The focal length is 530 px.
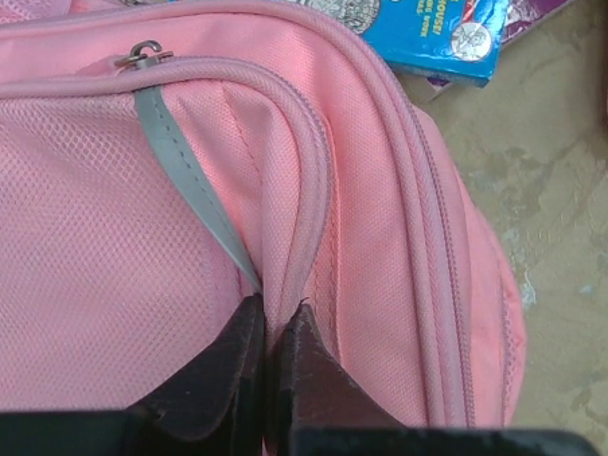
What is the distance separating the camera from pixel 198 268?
0.149 m

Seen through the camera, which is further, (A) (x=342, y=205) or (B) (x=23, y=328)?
(B) (x=23, y=328)

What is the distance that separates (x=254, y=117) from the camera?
136 mm

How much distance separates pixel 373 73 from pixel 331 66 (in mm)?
12

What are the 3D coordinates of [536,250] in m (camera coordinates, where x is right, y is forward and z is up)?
(0.158, 0.354, -0.016)

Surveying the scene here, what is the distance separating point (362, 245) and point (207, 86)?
5.9cm

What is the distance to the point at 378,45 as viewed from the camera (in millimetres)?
301

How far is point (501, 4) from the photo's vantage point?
0.970 feet

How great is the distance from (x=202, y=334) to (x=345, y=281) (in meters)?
0.044

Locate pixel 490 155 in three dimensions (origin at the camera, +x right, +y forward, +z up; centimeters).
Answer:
(12.8, 35.7, 5.0)

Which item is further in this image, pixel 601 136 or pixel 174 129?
pixel 601 136

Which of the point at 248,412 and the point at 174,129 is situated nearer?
the point at 248,412

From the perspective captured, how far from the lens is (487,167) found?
356mm

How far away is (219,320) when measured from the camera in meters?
0.149

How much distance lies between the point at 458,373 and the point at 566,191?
0.274 metres

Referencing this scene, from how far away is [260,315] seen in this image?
12.6cm

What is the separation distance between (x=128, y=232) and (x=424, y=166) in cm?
8.6

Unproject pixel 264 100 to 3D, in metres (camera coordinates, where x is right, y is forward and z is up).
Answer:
(-0.010, 0.134, 0.033)

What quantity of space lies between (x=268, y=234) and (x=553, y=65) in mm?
330

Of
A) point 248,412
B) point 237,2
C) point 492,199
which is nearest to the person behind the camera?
point 248,412

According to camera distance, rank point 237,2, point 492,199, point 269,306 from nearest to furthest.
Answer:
point 269,306, point 237,2, point 492,199

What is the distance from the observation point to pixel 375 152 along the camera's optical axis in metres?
0.141

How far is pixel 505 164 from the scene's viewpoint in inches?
14.11
